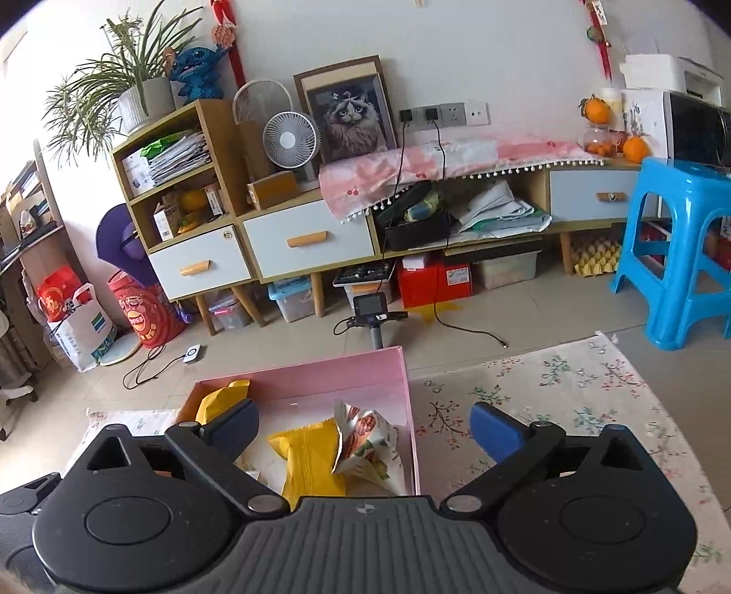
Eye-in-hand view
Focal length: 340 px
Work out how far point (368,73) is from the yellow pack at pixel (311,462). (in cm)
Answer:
~111.6 cm
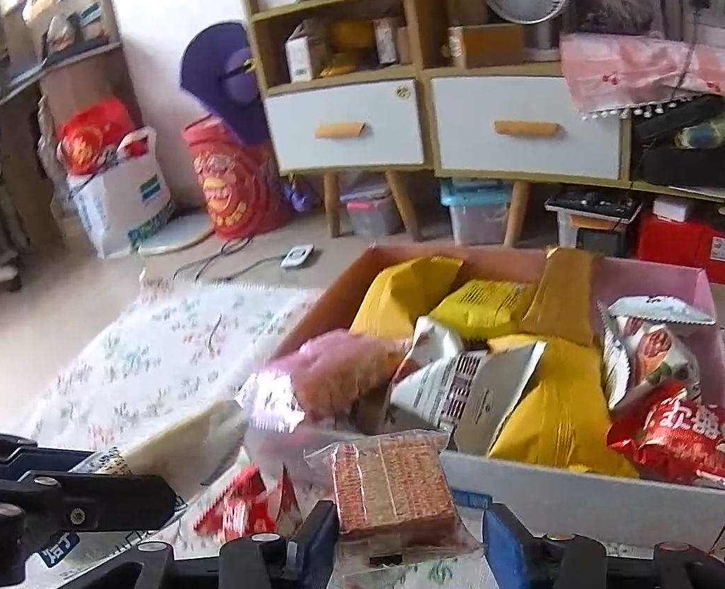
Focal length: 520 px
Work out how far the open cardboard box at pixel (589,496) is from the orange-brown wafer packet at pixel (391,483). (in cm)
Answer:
~10.6 cm
